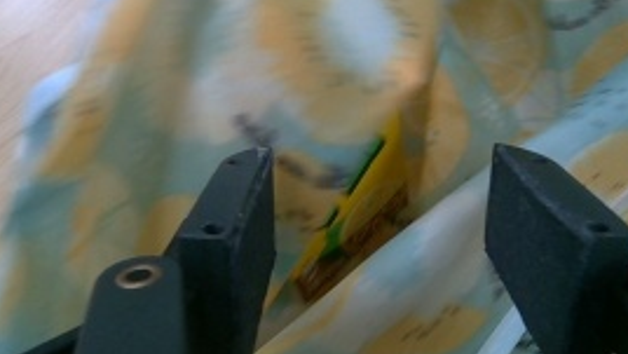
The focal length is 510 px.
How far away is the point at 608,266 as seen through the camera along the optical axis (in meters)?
0.07

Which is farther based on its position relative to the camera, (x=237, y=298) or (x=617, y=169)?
(x=617, y=169)

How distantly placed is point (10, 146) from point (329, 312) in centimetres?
25.6

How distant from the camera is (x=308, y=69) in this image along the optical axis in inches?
5.80

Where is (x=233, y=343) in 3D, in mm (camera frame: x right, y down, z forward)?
(-12, 25, 77)

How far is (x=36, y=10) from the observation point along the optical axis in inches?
14.80

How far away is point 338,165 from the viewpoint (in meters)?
0.14

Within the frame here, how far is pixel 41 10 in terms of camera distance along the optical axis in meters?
0.38

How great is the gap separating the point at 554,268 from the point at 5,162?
0.30 meters

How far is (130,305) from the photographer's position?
0.06m

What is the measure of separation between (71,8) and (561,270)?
0.39 meters

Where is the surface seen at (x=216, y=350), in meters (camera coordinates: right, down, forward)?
(-0.014, 0.026, 0.077)

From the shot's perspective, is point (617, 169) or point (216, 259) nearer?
point (216, 259)

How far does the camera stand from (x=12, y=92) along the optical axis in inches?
12.93

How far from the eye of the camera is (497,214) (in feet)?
0.32

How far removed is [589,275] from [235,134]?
102 millimetres
